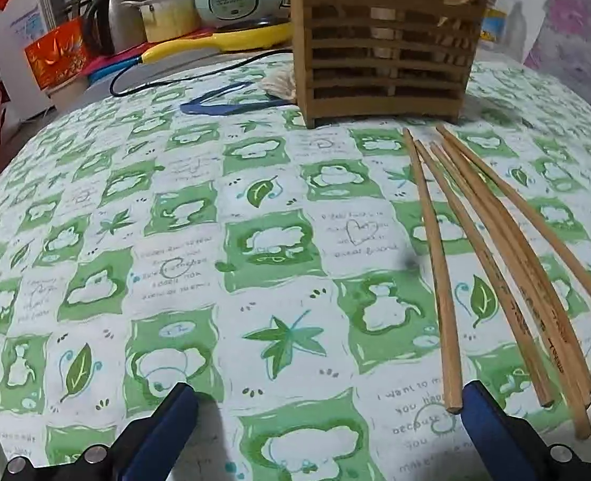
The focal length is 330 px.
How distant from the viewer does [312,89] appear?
0.23 metres

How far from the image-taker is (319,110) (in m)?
0.24

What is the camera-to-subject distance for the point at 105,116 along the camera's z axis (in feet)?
1.12

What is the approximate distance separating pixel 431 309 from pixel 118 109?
0.41 m

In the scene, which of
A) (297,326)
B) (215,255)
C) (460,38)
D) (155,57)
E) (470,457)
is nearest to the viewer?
(470,457)

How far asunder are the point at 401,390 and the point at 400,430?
0.01m

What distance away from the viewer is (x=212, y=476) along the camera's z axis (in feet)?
0.28

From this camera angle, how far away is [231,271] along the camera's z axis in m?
0.15

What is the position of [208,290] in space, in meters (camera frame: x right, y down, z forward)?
(-0.039, 0.021, 0.142)

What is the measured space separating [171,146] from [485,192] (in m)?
0.23

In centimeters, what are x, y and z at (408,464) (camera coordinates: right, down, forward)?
(3.7, 7.4, 8.5)

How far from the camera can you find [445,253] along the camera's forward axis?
15.2 cm

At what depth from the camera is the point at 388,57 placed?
8.58 inches

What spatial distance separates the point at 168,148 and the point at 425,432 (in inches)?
9.88

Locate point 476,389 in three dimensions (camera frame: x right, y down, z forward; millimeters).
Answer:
(61, 48, 89)

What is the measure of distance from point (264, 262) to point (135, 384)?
0.08 metres

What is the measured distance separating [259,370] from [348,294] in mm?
50

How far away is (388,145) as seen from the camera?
8.91 inches

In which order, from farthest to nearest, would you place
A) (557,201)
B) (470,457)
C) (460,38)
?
(460,38) → (557,201) → (470,457)

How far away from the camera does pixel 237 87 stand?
12.90 inches

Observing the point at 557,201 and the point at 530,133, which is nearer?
the point at 557,201

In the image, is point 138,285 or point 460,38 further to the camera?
point 460,38
